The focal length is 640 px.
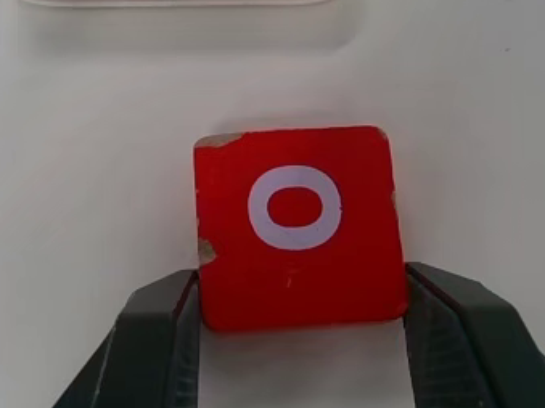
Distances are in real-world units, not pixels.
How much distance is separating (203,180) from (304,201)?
0.016 m

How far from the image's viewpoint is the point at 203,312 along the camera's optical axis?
0.308 ft

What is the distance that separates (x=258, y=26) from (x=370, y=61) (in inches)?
0.84

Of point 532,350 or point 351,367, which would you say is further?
point 351,367

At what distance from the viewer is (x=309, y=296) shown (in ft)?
0.306

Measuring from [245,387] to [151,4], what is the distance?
0.069 m

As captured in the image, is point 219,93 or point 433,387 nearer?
point 433,387

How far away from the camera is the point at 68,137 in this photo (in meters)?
0.112

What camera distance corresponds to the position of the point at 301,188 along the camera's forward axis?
98 millimetres

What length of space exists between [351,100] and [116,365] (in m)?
0.066

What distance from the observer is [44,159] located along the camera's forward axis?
0.111 meters

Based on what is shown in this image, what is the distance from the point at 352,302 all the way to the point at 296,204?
1.7 centimetres

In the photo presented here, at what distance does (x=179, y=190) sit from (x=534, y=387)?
68 millimetres

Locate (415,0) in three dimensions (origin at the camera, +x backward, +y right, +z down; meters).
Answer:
(-0.119, 0.026, -0.037)

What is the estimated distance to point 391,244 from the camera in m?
0.095

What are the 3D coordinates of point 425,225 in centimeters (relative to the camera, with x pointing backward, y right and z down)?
(-11.1, 2.7, 0.4)

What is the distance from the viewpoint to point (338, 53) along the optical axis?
0.116 metres

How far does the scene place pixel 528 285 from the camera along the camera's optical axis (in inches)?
4.25

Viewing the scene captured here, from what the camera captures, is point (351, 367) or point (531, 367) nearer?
point (531, 367)

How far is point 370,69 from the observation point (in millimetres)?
116

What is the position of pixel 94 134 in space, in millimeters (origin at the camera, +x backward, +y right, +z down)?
(-112, -31, -12)
